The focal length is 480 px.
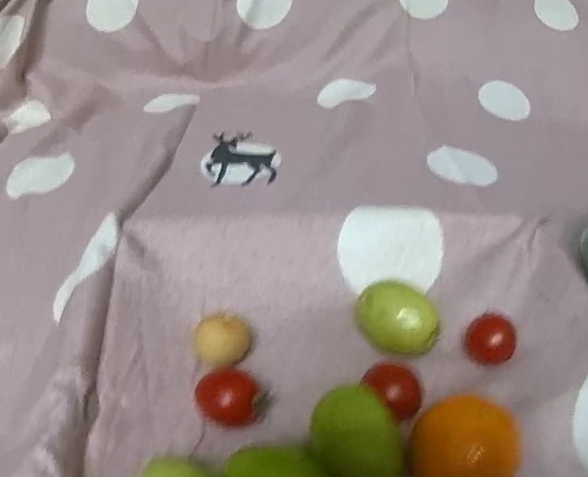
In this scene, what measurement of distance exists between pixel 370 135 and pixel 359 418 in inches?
13.26

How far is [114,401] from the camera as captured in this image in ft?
0.646

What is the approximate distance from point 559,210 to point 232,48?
41.0cm

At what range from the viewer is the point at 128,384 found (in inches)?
8.14

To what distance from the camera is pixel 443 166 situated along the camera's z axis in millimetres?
418

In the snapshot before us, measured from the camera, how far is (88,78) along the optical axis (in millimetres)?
546

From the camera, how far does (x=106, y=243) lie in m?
0.259

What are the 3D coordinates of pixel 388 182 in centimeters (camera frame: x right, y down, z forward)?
(7.5, -4.7, 38.6)

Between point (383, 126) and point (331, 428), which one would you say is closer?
point (331, 428)

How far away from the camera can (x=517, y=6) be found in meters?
0.570

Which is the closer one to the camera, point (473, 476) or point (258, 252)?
point (473, 476)

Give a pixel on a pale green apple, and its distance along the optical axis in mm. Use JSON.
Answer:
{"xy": [399, 318], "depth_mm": 227}

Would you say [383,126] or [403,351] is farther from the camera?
[383,126]

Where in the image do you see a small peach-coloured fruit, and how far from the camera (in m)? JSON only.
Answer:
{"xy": [221, 339], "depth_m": 0.222}

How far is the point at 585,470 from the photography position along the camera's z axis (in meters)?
0.168

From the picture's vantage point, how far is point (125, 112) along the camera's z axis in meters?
0.510

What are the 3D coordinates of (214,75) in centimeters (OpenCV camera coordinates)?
(-10.1, -20.4, 56.9)

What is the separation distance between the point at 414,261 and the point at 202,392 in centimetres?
15.5

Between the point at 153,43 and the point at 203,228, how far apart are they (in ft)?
1.235
